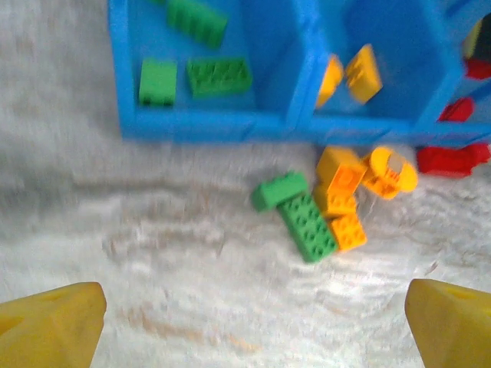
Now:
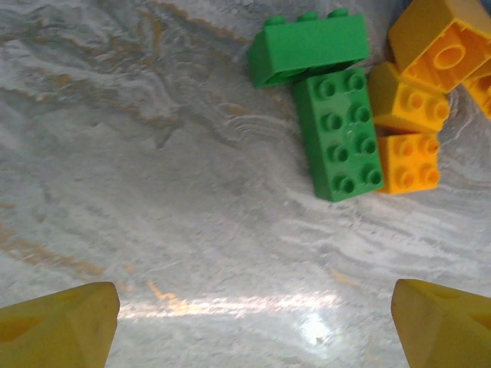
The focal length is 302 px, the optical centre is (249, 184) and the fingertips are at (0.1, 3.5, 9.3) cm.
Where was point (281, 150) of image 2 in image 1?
[280, 241]
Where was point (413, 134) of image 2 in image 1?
[343, 216]
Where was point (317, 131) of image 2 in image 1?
[296, 227]
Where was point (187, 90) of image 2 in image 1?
[226, 223]
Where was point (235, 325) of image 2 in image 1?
[281, 353]
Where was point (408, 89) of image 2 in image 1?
[333, 196]
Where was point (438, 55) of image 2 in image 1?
[340, 178]
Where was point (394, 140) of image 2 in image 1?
[336, 222]
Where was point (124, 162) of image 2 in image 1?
[202, 267]
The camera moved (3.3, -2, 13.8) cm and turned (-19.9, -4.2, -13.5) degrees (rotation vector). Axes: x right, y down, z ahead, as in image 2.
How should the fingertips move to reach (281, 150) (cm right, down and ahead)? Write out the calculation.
Same point in image 1: (280, 241)
Lens distortion: small
Without the rotation = (280, 241) rotated by (19.9, 4.2, 13.5) degrees = (300, 144)
Parallax in x = 300 − 281 = 19 px
Pixels from centre = 300 − 249 = 51 px
Depth = (focal length × move right − pixels from centre × move ahead) ÷ parallax = (302 × 3.3 − 51 × 13.8) ÷ 19 = (996.6 − 703.8) ÷ 19 = 292.8 ÷ 19 = 15.4 cm
Right of the camera = (x − centre x) × depth ÷ focal length = (281 − 249) × 15.4 ÷ 302 = 1.6 cm
Down from the camera = (y − centre y) × depth ÷ focal length = (150 − 184) × 15.4 ÷ 302 = -1.7 cm
Offset = (right, down, depth) − fingertips = (1.6, -1.7, 15.4) − (0.1, 3.5, 9.3) = (1.5, -5.2, 6.1) cm
If I closed now, would that point be between the fingertips? no
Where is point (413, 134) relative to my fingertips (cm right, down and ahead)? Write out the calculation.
Same point in image 1: (343, 216)
Lens distortion: small
Without the rotation = (343, 216) rotated by (19.9, 4.2, 13.5) degrees = (371, 135)
Parallax in x = 371 − 413 = -42 px
Pixels from centre = 371 − 249 = 122 px
Depth = (focal length × move right − pixels from centre × move ahead) ÷ parallax = (302 × 3.3 − 122 × 13.8) ÷ (-42) = (996.6 − 1683.6) ÷ (-42) = -687 ÷ (-42) = 16.4 cm
Right of the camera = (x − centre x) × depth ÷ focal length = (413 − 249) × 16.4 ÷ 302 = 8.9 cm
Down from the camera = (y − centre y) × depth ÷ focal length = (134 − 184) × 16.4 ÷ 302 = -2.7 cm
Offset = (right, down, depth) − fingertips = (8.9, -2.7, 16.4) − (0.1, 3.5, 9.3) = (8.8, -6.2, 7.1) cm
If I closed now, would that point be between the fingertips? no
